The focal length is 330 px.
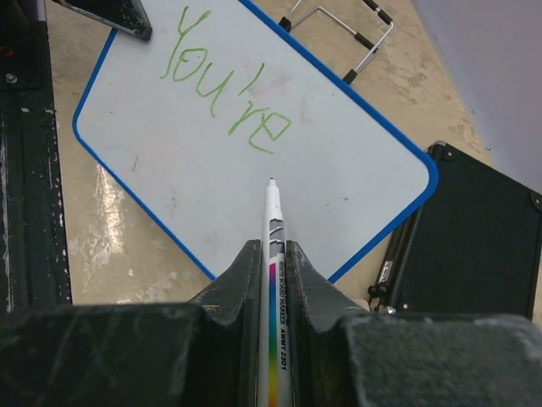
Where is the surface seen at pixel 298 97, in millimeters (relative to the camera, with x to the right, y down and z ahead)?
(15, -83, 247)

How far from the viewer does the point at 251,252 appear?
0.125m

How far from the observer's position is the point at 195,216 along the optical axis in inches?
11.80

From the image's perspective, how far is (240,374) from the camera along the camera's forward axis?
0.205ft

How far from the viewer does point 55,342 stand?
0.105 feet

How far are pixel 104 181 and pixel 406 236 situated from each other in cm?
42.5

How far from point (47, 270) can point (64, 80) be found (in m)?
0.289

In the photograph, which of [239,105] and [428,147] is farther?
[428,147]

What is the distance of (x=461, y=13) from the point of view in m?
0.641

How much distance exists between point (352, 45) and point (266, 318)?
651 mm

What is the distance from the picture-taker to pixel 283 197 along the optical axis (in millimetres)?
266

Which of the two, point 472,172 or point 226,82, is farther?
point 472,172

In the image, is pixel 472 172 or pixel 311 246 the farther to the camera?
pixel 472 172

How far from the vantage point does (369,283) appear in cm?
48.4

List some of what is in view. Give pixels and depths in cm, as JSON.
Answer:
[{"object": "slim white marker pen", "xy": [273, 225], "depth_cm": 14.8}, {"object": "whiteboard", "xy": [347, 182], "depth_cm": 24.7}]

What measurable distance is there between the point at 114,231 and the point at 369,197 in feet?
1.141

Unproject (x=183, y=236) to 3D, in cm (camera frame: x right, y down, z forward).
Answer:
(-8.7, 2.6, 30.8)

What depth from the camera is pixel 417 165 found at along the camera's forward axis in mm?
229
